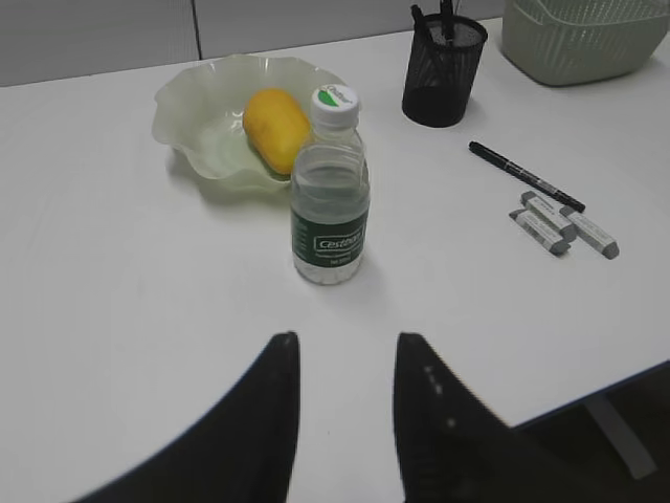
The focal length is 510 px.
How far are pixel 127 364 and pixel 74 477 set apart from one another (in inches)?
3.12

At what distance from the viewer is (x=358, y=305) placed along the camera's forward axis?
1.400ft

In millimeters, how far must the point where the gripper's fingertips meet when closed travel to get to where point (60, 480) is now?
292

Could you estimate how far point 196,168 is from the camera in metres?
0.46

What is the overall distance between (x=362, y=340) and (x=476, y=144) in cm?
28.6

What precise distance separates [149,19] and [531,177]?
1.586ft

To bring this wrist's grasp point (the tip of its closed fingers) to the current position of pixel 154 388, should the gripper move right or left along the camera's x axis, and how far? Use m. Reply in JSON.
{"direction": "left", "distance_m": 0.131}

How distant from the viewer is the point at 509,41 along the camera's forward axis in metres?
0.72

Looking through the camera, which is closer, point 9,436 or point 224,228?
point 9,436

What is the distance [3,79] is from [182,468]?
0.69 metres

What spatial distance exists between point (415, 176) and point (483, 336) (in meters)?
0.20

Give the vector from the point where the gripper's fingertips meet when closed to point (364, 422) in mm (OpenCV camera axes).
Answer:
(18, 97, 240)

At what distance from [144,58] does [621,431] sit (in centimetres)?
108.6

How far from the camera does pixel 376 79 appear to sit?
0.68m

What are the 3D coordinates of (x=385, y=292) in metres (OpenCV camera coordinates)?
(0.043, 0.051, 0.438)

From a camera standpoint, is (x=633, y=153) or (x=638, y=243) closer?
(x=638, y=243)

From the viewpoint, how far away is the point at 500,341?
413 millimetres

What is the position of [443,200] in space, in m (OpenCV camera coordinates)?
(0.110, -0.033, 0.523)

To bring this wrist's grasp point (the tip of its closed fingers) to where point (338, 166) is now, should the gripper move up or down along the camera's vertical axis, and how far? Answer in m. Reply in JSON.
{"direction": "up", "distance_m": 0.081}

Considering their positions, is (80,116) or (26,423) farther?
(80,116)

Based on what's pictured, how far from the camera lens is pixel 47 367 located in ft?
1.23

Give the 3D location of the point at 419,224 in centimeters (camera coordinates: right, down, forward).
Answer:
(8.1, -0.8, 49.6)

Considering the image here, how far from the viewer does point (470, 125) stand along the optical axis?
2.025 ft

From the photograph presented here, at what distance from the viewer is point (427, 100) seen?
0.59 metres

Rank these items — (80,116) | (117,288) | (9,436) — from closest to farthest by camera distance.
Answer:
(9,436) < (117,288) < (80,116)

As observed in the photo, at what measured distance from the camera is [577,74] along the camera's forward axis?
0.68 meters

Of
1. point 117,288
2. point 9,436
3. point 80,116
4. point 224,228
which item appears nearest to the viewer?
point 9,436
